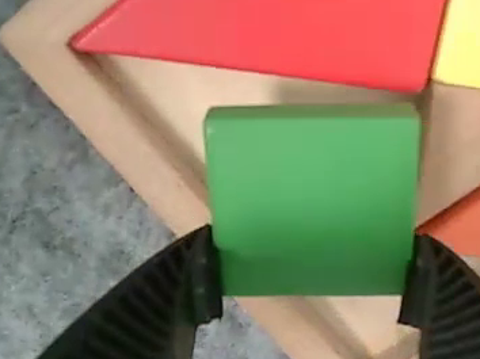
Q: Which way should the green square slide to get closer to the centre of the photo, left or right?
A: Left
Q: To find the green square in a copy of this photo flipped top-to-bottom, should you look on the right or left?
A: Right
